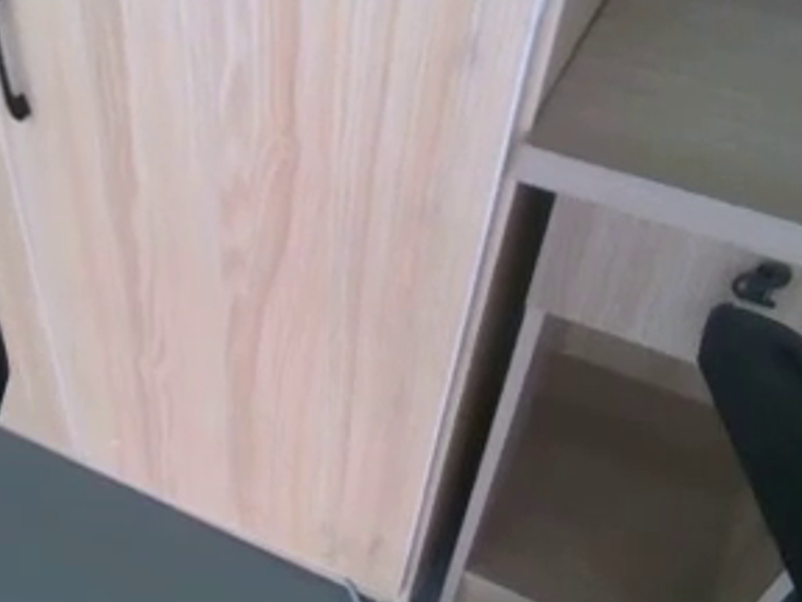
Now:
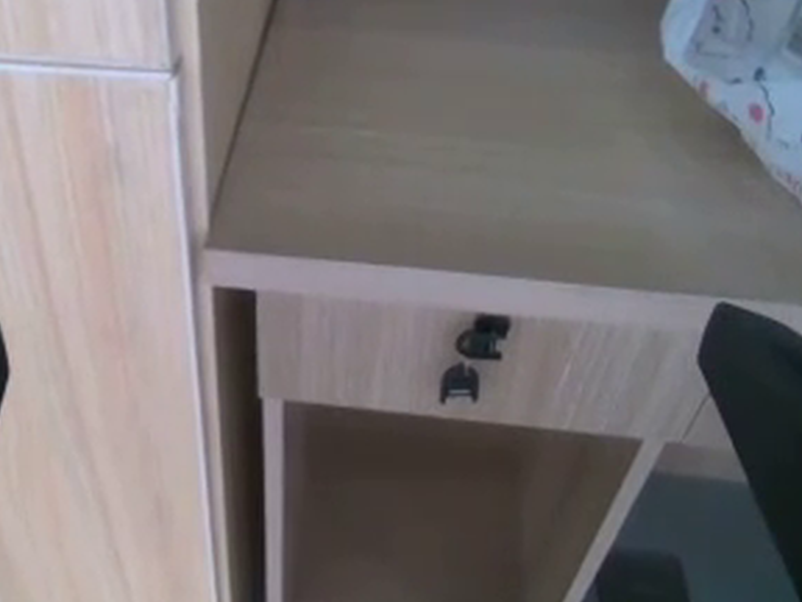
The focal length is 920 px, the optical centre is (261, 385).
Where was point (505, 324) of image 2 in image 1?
[788, 274]
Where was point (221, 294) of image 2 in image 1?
[523, 192]
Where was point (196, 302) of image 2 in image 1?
[499, 194]
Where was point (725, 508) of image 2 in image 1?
out of view
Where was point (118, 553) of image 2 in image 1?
[348, 430]
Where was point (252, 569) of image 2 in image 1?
[455, 491]
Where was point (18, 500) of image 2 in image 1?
[278, 356]
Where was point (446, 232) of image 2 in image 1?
[752, 177]
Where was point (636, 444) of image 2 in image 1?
out of view
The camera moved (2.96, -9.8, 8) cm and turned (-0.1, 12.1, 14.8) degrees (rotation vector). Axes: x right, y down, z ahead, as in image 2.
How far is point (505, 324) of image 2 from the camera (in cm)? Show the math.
Same point in image 1: (788, 274)
Lens distortion: small
With the camera's turn undone = (788, 274) rotated by (0.1, -12.1, -14.8) degrees = (516, 186)
Parallax in y = 186 - 324 = -138 px
Pixels from centre = 186 - 385 = -199 px
Depth = (focal length * move down - pixels from centre * move ahead) / parallax = (920 * (-9.8) - (-199) * 8) / (-138) = (-9016 - (-1592)) / (-138) = -7424 / (-138) = 53.8 cm
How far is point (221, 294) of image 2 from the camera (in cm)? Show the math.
Same point in image 1: (523, 192)
Lens distortion: small
With the camera's turn undone = (523, 192) rotated by (0.1, -12.1, -14.8) degrees = (269, 162)
Parallax in y = 162 - 294 = -132 px
Pixels from centre = 162 - 385 = -223 px
Depth = (focal length * move down - pixels from centre * move ahead) / parallax = (920 * (-9.8) - (-223) * 8) / (-132) = (-9016 - (-1784)) / (-132) = -7232 / (-132) = 54.8 cm
